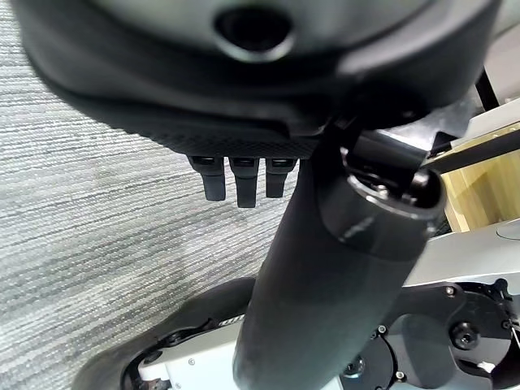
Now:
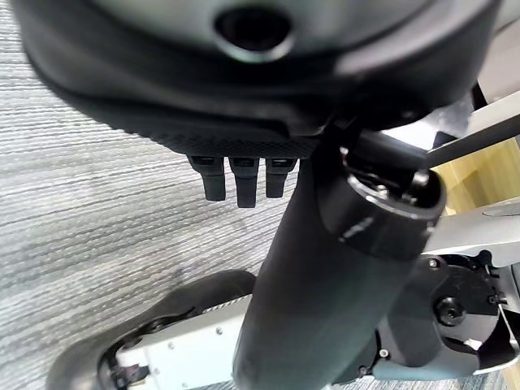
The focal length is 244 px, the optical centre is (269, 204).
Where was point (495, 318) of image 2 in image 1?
[508, 342]
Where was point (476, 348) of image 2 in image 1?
[489, 371]
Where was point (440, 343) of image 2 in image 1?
[455, 366]
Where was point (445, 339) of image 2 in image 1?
[460, 362]
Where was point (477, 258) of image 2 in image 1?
[492, 285]
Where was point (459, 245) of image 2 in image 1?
[475, 273]
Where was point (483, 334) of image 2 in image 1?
[497, 357]
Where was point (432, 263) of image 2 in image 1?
[449, 290]
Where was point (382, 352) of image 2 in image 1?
[398, 374]
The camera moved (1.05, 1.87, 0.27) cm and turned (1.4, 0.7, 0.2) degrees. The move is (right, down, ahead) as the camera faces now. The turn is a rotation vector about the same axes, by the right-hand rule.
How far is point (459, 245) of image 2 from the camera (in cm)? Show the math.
Match in image 1: (475, 273)
Lens distortion: small
Corrected for the turn = (475, 273) rotated by (-1.4, -0.7, -0.2) degrees = (472, 278)
Shift in y = 278 - 245 = 33 px
Pixels from centre = 278 - 204 = 74 px
Depth = (focal length * move down - pixels from centre * move ahead) / shift = (244 * 1.87 - 74 * 0.27) / 33 = (456.28 - 19.98) / 33 = 436.3 / 33 = 13.2 cm
